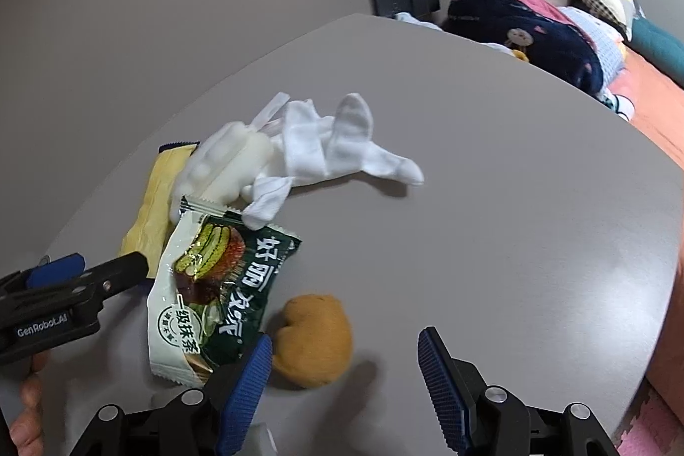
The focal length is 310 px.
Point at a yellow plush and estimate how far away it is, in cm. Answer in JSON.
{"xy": [312, 348], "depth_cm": 12.7}
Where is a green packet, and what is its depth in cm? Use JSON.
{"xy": [218, 269], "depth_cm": 15.4}
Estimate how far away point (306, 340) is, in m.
0.128
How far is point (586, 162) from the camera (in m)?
0.172
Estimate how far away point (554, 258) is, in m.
0.149
